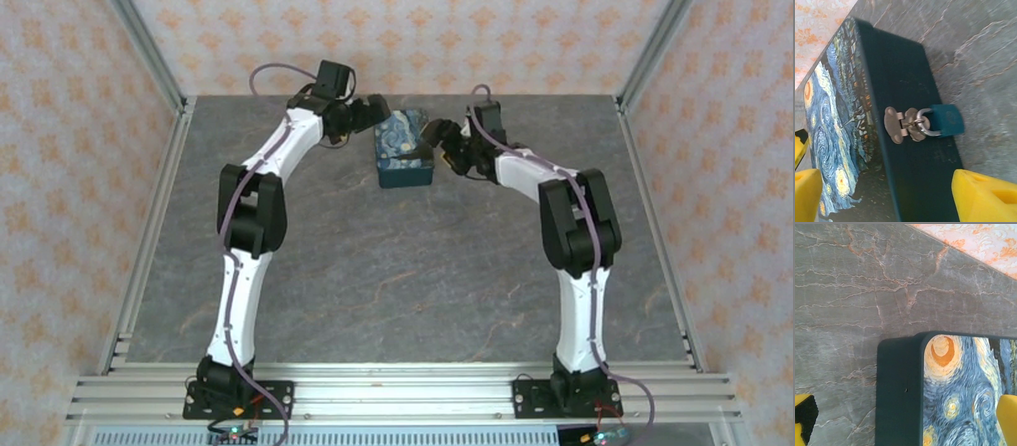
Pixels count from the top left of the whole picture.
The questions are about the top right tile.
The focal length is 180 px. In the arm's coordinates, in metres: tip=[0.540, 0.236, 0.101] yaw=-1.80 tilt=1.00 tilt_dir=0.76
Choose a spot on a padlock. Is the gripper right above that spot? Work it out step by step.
Padlock: at (947, 120)
Going straight down, the gripper lands at: (905, 172)
Offset right in the image ~ -0.003 m
Offset up in the image ~ 0.028 m
Image right, in the arm's axes = (cos(yaw), sin(yaw)) = (cos(-1.80), sin(-1.80)) = (-0.227, -0.974)
Image up, in the arm's axes = (-sin(yaw), cos(yaw)) = (0.974, -0.227)
Move = offset right * image right + offset up * image up = -0.003 * (-0.227, -0.974) + 0.028 * (0.974, -0.227) = (0.028, -0.003) m
Target = tip + move = (0.540, 0.236) + (0.028, -0.003) = (0.568, 0.233) m
Distance to move = sqrt(0.028**2 + (-0.003)**2) = 0.028 m
Lined up (within 0.02 m)? 0.028 >= 0.02, so no
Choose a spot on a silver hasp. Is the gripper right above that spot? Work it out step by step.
Silver hasp: at (901, 124)
Going straight down, the gripper lands at: (905, 172)
Offset right in the image ~ -0.010 m
Offset up in the image ~ 0.026 m
Image right, in the arm's axes = (cos(yaw), sin(yaw)) = (cos(-1.80), sin(-1.80)) = (-0.227, -0.974)
Image up, in the arm's axes = (-sin(yaw), cos(yaw)) = (0.974, -0.227)
Move = offset right * image right + offset up * image up = -0.010 * (-0.227, -0.974) + 0.026 * (0.974, -0.227) = (0.028, 0.004) m
Target = tip + move = (0.540, 0.236) + (0.028, 0.004) = (0.568, 0.240) m
Distance to move = sqrt(0.028**2 + 0.004**2) = 0.028 m
Lined up (within 0.02 m)? 0.028 >= 0.02, so no
